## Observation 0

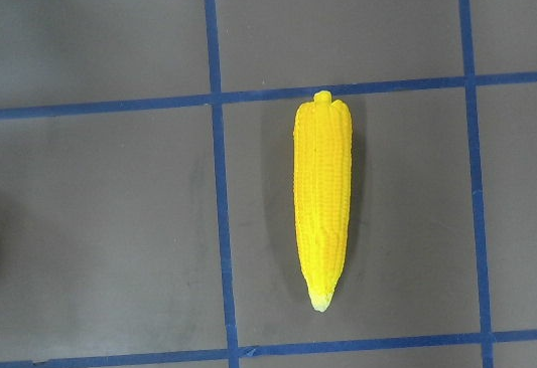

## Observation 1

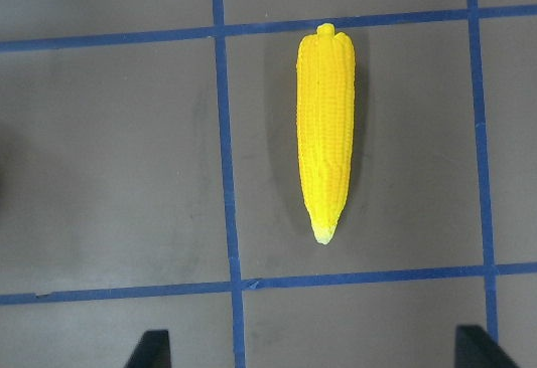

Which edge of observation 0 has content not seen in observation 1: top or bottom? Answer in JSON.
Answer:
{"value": "top"}
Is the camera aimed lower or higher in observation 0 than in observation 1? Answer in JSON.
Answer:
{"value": "higher"}
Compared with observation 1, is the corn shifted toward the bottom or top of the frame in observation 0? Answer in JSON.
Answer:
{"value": "bottom"}
